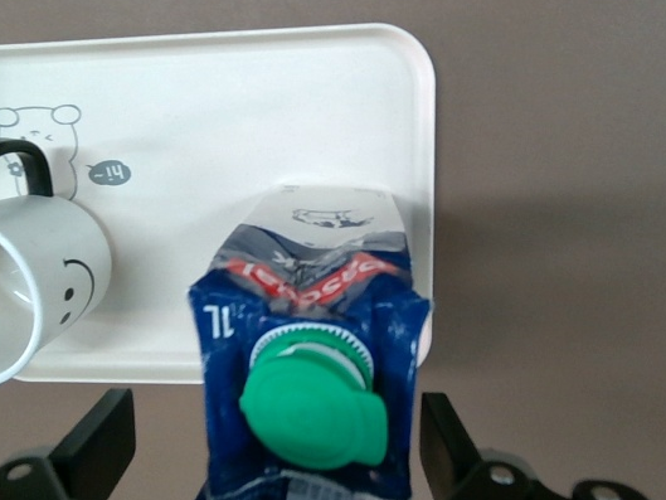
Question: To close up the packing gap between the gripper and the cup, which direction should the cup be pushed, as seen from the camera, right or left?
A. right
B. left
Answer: A. right

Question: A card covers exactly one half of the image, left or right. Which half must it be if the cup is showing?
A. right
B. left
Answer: A. right

